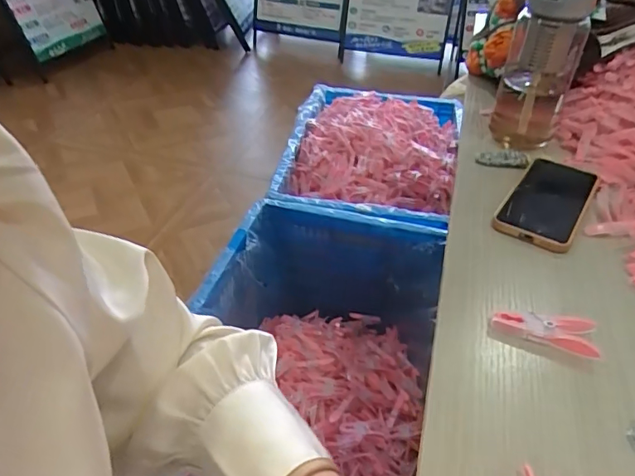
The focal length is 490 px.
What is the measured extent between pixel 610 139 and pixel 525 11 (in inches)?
7.52

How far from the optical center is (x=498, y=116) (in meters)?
0.654

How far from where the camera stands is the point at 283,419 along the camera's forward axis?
30.4 cm

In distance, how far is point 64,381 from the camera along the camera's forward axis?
9.05 inches

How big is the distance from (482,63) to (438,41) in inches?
76.84

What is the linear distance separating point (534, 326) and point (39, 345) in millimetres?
339

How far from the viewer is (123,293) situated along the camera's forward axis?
0.310 m

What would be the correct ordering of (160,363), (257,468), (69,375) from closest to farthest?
(69,375)
(257,468)
(160,363)

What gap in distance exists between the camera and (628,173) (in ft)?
1.883

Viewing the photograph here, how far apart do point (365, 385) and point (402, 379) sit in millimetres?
84

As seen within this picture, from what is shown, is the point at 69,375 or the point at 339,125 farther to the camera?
the point at 339,125

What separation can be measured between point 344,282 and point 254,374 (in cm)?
78.7

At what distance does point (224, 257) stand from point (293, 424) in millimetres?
661

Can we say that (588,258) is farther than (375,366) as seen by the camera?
No

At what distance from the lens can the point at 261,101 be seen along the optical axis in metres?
2.535

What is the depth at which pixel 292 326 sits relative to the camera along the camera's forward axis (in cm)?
106.4

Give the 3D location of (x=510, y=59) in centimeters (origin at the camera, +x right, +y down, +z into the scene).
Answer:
(25.4, -23.6, 65.3)

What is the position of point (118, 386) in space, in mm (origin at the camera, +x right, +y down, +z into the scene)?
(-132, 98, 327)

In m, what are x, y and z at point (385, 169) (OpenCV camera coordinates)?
(0.162, -0.164, 1.188)

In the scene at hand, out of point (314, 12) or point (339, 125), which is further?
point (314, 12)

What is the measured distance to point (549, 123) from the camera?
61.8 cm

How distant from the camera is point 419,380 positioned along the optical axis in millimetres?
970

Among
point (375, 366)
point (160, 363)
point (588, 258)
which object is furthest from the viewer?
point (375, 366)
